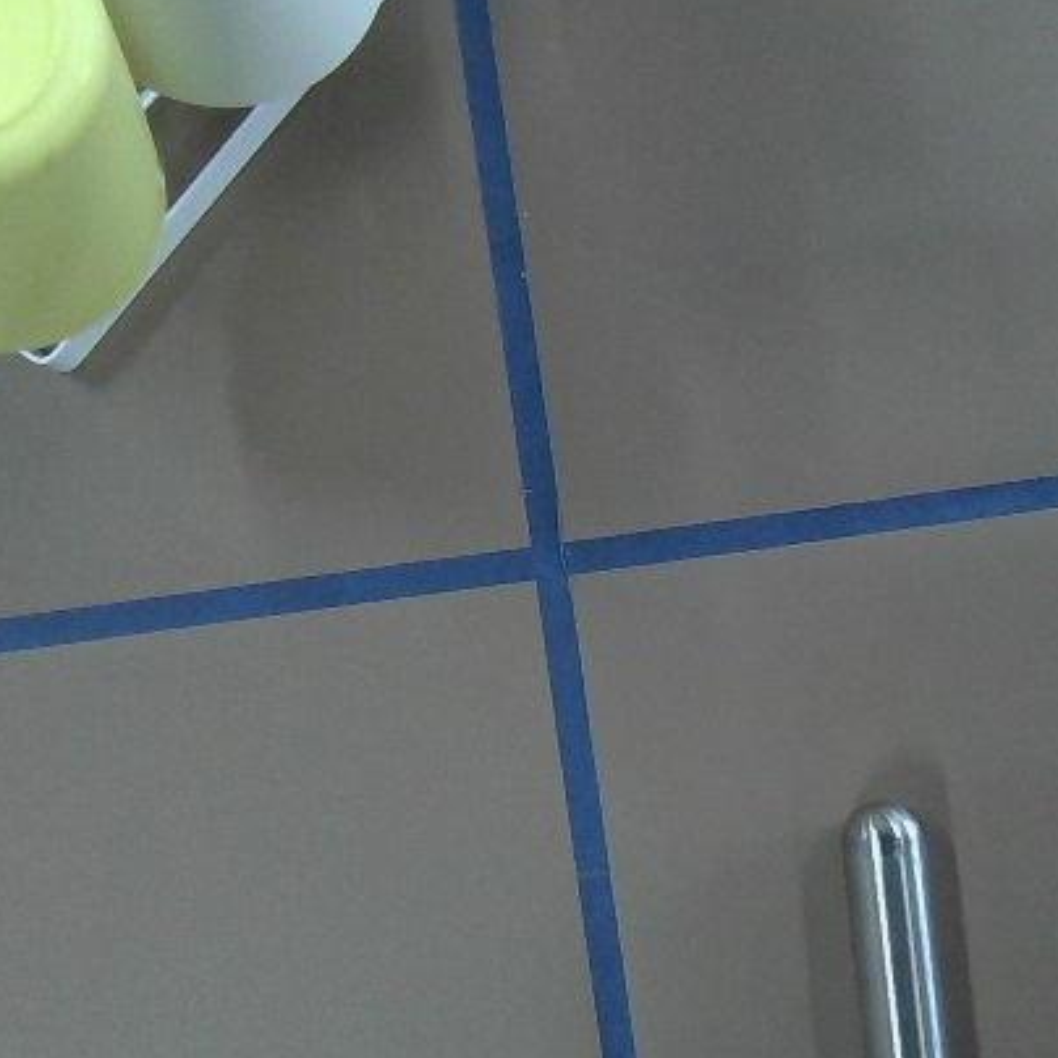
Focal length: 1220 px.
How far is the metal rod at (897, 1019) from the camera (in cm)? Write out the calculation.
Physical size ≈ 2.3 cm
Edges: (865, 1023), (943, 1015)
Apparent size = √((943 − 865)² + (1023 − 1015)²) = 78 px
Depth = focal length × physical size / apparent size = 1220 × 2.3 / 78 = 36.0 cm
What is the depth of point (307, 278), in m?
0.350
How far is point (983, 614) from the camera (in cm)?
36.5
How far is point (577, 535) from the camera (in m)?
0.357
